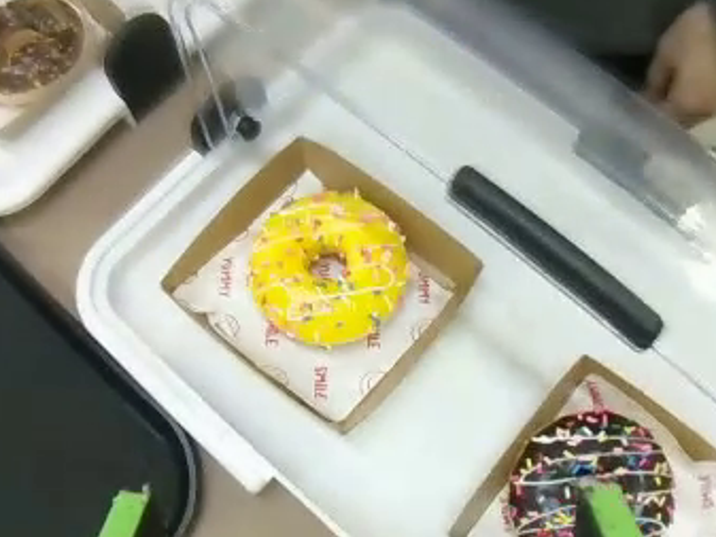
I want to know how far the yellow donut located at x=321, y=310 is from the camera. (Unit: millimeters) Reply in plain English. The yellow donut located at x=321, y=310 is at a depth of 420 mm.
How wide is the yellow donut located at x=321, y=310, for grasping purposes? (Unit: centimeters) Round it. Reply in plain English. To fit around the yellow donut located at x=321, y=310, the fingers should spread 9 cm.
